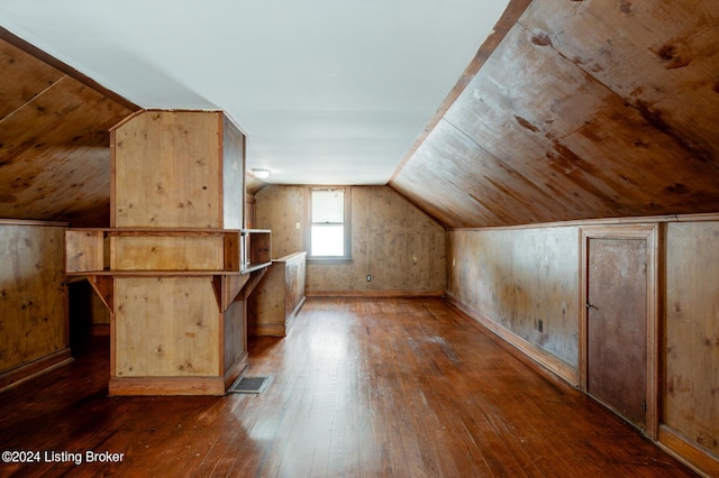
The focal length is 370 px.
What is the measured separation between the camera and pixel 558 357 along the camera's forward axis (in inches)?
137

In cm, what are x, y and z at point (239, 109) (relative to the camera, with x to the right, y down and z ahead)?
(-96, -104, 300)

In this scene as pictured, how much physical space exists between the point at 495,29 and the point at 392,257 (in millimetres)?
5908

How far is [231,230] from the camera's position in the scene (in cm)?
297

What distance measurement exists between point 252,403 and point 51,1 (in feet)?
8.77

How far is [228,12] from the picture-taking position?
5.55 feet

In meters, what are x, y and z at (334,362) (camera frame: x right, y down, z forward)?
(-0.25, 1.25, 3.77)

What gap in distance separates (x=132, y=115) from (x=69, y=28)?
1.23 metres

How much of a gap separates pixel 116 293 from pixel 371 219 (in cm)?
507

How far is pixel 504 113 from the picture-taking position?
2.42 meters

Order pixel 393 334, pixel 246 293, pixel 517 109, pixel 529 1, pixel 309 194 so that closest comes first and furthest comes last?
pixel 529 1
pixel 517 109
pixel 246 293
pixel 393 334
pixel 309 194

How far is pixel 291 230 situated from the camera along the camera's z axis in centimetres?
755

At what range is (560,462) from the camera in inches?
83.9

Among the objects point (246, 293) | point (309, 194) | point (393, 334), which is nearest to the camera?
point (246, 293)

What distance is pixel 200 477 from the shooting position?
201 cm

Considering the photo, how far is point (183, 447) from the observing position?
7.54ft

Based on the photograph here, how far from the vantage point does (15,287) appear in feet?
10.8

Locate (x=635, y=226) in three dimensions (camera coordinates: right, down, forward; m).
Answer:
(1.87, -0.09, 2.54)

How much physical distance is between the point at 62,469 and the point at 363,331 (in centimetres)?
332

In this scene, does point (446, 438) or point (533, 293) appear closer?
point (446, 438)

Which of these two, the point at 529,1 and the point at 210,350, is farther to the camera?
the point at 210,350

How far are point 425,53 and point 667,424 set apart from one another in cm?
264

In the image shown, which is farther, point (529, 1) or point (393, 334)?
point (393, 334)
